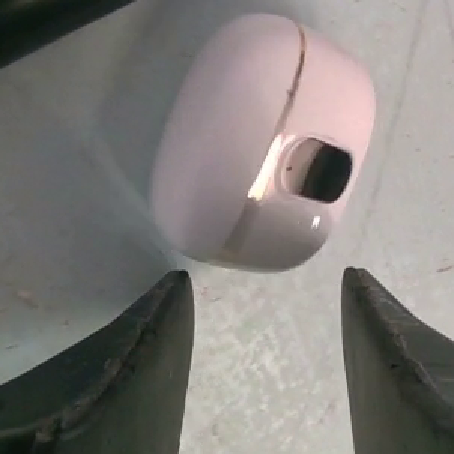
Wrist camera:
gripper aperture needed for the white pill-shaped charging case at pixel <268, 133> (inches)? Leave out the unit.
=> 1.6
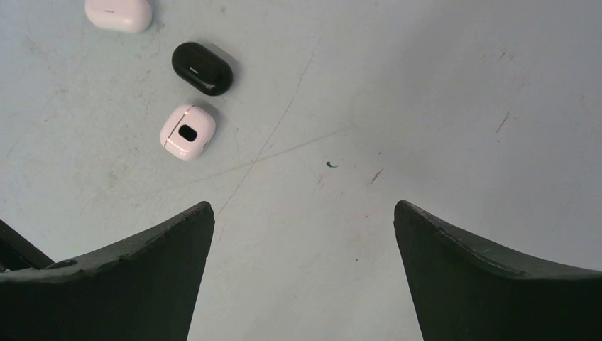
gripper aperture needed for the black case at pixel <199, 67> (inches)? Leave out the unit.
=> 1.5
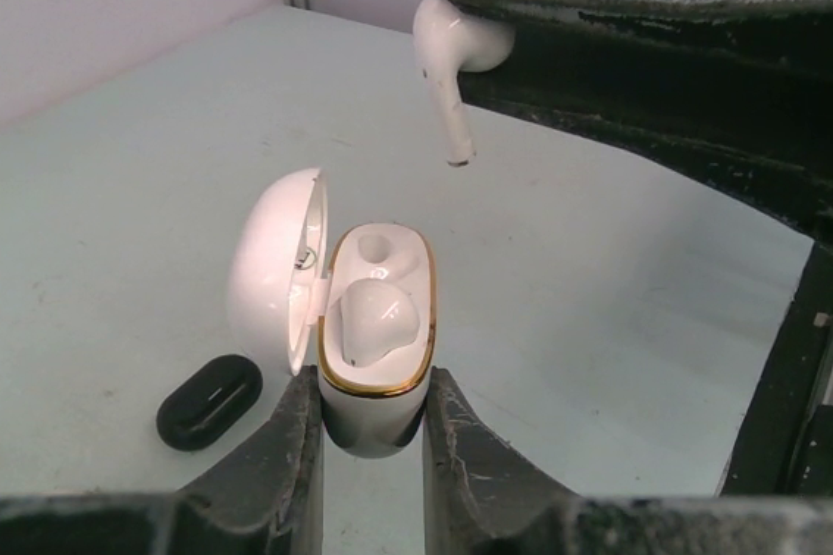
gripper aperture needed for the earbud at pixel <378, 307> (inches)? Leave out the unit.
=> 0.6
